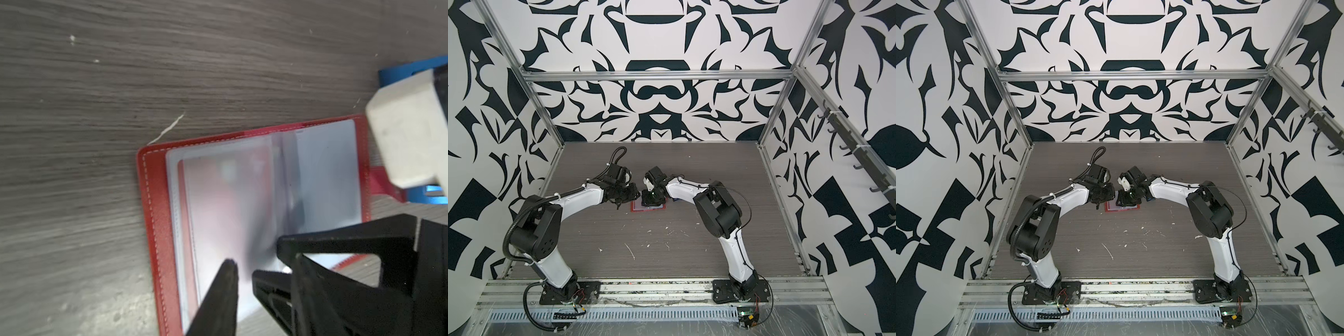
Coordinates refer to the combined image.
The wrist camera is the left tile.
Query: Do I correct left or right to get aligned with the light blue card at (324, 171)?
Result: right
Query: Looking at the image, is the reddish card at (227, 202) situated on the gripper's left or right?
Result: left
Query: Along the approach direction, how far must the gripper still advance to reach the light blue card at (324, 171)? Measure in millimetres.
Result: 93 mm
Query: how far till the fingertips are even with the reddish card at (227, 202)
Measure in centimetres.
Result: 5.8 cm
